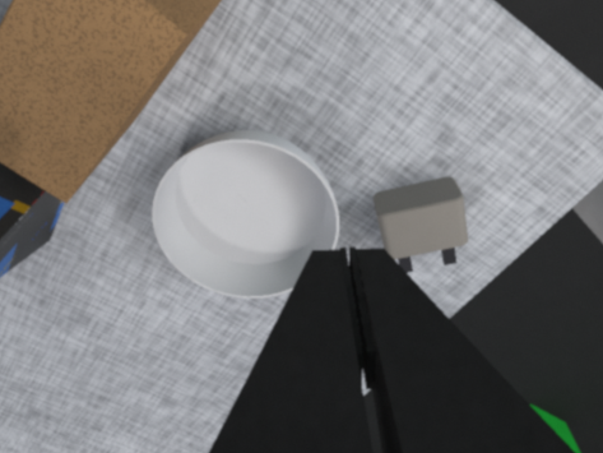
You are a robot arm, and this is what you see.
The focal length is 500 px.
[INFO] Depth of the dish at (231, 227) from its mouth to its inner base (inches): 0.8
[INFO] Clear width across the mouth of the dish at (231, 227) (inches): 3.3
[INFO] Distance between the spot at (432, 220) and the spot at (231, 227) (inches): 3.9
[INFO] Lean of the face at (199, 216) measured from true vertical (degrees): 90
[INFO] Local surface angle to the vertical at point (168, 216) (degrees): 14
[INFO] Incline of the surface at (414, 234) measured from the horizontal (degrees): 0
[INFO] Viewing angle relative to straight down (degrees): 33
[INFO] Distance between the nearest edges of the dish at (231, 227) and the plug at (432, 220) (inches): 0.7
